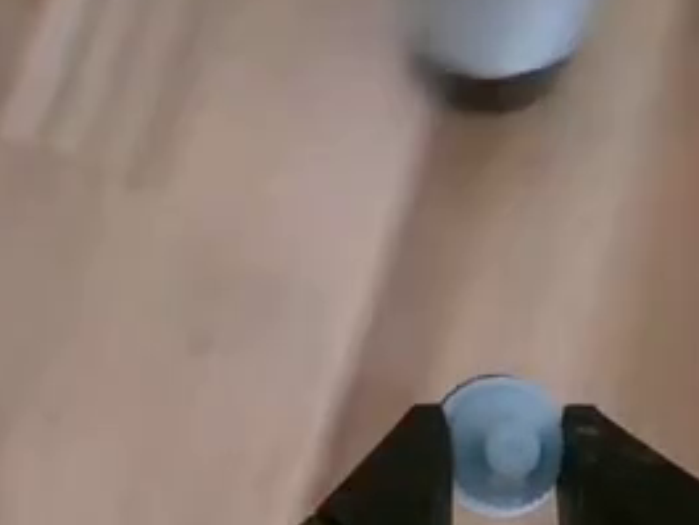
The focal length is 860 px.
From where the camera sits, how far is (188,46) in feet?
0.620

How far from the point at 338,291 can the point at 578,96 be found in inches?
2.59

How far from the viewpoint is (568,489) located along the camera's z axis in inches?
3.54

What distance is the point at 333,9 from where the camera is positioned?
0.617ft

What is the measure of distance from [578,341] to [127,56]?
0.371 ft

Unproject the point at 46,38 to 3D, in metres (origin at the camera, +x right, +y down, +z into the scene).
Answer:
(-0.065, -0.048, 0.192)

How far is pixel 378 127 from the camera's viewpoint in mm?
182

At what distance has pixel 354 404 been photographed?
0.171 meters

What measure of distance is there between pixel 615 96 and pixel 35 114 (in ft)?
0.405

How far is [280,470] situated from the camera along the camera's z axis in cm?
16.9

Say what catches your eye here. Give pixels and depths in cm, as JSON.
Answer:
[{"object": "small bottle", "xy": [497, 449], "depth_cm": 10.1}]

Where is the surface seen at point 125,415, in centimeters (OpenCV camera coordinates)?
(-4.4, 3.1, 17.4)

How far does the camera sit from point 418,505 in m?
0.076

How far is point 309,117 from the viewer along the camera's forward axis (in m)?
0.184

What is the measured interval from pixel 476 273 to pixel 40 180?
9.3 cm
